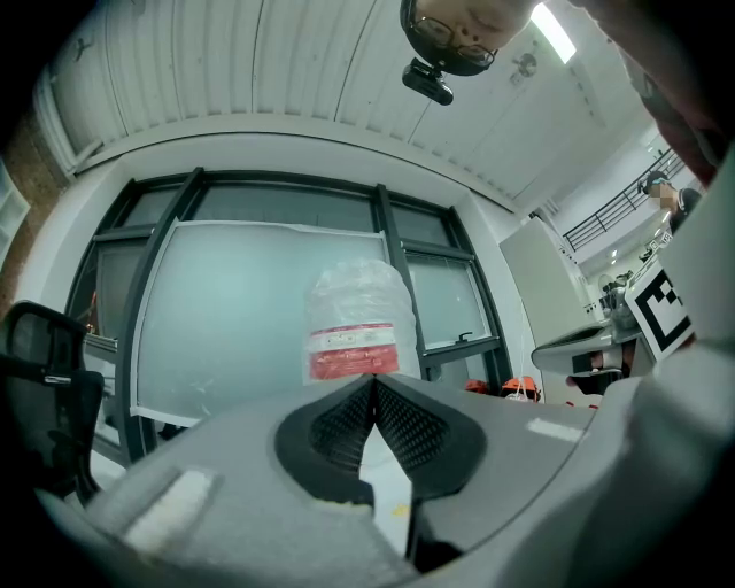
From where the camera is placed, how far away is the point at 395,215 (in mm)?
1665

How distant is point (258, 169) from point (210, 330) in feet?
4.449

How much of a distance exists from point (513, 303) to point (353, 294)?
58.56 inches

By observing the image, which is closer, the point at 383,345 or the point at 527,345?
the point at 383,345

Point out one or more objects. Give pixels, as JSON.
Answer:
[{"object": "wrapped water bottle", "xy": [358, 327]}]

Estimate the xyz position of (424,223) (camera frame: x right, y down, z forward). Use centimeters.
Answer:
(59.7, -72.6, 178.0)

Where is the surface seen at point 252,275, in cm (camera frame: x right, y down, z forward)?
(-69.1, -8.7, 90.7)

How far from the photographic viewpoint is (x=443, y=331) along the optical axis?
119.8cm

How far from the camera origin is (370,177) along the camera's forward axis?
4.774 ft

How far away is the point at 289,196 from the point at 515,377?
245.2 centimetres

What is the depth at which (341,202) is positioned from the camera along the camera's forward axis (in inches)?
59.55

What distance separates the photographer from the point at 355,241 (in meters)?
1.255

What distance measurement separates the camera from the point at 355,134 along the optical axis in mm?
1203

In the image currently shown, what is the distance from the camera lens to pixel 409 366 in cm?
34.1

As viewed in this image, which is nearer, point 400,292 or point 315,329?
point 315,329

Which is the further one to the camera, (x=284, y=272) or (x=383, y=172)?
(x=383, y=172)

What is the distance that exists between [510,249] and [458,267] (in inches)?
19.37

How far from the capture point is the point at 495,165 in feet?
5.222
